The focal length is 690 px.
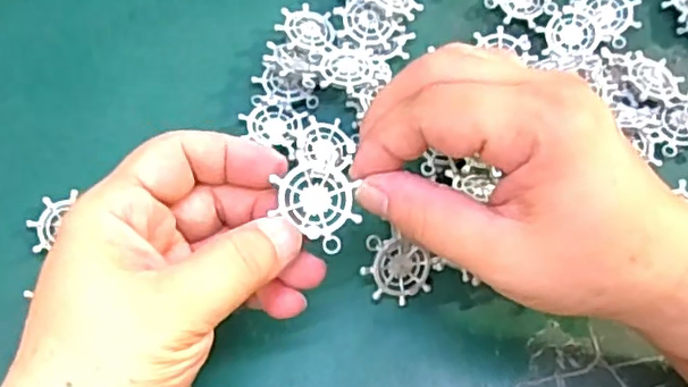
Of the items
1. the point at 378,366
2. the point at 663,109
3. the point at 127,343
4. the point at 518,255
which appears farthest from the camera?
the point at 663,109

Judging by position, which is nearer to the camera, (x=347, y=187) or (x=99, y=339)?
(x=99, y=339)

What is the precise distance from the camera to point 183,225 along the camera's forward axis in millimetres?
240

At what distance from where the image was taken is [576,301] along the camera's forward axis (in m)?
0.215

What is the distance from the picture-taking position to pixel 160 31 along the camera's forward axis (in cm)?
34.9

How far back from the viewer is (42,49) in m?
0.343

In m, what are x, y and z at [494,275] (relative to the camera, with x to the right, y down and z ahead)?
(0.047, 0.026, 0.216)

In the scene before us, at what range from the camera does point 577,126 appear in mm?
199

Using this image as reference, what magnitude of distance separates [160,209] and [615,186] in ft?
0.464

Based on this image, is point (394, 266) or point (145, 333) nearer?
point (145, 333)

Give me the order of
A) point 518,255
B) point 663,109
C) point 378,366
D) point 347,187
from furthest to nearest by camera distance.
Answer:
1. point 663,109
2. point 378,366
3. point 347,187
4. point 518,255

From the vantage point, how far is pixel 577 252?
8.16 inches

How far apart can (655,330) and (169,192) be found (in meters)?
0.165

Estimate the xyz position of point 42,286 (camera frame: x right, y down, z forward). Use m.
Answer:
(-0.094, 0.029, 0.209)

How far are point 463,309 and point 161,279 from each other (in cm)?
14.1

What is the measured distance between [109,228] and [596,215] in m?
0.147

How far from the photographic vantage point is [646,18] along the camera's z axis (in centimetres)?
35.1

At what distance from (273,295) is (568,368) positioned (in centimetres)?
13.0

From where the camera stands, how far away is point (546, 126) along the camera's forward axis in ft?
0.658

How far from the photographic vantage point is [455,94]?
0.212m

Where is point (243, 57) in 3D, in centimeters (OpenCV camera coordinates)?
(-5.0, -6.6, 34.0)

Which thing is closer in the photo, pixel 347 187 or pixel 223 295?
pixel 223 295

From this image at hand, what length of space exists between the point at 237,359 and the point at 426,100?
137 mm
